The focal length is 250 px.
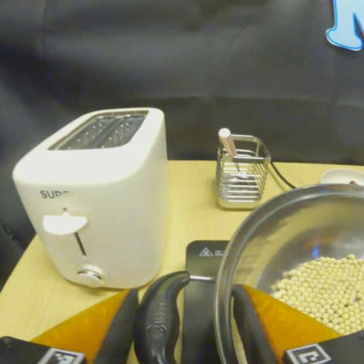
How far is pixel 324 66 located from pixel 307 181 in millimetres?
310

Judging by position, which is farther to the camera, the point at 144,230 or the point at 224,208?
the point at 224,208

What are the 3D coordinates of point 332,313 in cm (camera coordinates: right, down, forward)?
(13.2, 12.8, 15.3)

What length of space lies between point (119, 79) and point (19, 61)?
24.6cm

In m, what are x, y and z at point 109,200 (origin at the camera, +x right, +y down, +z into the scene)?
(-0.054, 0.015, 0.176)

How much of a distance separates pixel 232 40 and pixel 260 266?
0.463 metres

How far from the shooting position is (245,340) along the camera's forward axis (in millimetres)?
85

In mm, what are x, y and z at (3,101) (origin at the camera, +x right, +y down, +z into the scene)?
(-416, -219, 429)

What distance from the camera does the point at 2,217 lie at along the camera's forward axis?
62.2 centimetres

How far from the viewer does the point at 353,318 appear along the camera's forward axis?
0.469 feet

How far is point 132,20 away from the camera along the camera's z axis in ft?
1.226

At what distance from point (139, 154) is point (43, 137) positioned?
441 mm

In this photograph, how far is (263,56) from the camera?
42.8cm

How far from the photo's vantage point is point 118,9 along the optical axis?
1.163ft

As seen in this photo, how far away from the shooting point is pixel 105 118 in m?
0.304

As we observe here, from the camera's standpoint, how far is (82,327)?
3.44 inches

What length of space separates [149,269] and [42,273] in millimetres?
155

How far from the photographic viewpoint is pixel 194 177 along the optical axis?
1.611 feet

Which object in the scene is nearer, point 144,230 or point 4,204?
point 144,230

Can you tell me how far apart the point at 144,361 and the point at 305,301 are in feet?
0.515

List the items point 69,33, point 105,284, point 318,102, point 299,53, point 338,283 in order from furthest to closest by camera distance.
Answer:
point 318,102 > point 299,53 > point 69,33 > point 105,284 > point 338,283

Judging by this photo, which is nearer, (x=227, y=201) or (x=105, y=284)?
(x=105, y=284)

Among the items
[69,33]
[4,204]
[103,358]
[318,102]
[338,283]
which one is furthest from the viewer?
[4,204]
